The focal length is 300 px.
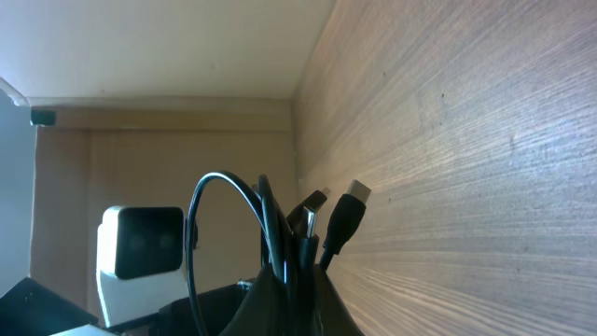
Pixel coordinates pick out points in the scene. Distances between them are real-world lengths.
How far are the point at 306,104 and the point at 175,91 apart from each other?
1.266ft

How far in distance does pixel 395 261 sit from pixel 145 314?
1.083ft

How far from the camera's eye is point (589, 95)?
0.622 ft

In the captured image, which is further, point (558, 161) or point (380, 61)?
point (380, 61)

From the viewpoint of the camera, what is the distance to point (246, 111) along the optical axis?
0.955 metres

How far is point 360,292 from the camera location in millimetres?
530

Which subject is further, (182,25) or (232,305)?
(182,25)

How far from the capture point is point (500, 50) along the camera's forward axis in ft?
0.814

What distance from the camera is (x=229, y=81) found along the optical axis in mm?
853

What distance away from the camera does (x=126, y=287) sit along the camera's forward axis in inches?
7.12

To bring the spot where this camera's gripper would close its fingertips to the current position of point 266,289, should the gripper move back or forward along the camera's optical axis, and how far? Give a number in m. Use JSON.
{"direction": "back", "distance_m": 0.022}

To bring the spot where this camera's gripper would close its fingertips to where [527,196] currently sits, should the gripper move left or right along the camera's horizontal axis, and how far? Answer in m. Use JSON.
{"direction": "right", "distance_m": 0.179}

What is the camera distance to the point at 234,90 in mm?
901

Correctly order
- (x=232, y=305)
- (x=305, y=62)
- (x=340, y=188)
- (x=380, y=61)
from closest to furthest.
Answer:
(x=232, y=305)
(x=380, y=61)
(x=340, y=188)
(x=305, y=62)

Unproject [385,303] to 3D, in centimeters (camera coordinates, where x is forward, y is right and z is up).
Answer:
(44.7, 13.4, -20.2)

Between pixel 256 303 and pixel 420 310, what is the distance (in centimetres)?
36.8

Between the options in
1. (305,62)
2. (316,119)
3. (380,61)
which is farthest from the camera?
(305,62)

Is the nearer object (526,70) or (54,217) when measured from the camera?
(526,70)

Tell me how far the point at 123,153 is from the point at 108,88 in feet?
0.610

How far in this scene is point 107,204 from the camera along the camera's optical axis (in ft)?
2.797

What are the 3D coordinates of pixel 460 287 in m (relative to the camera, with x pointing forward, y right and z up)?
(0.301, 0.165, -0.120)

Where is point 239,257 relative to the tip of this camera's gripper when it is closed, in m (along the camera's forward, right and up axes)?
(0.773, -0.161, -0.222)

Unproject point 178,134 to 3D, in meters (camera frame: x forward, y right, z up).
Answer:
(0.911, -0.352, 0.098)

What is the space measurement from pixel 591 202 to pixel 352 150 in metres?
0.368

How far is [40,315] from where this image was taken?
192 millimetres

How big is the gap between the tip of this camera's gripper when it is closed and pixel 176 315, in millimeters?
118

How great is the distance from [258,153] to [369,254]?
54.0cm
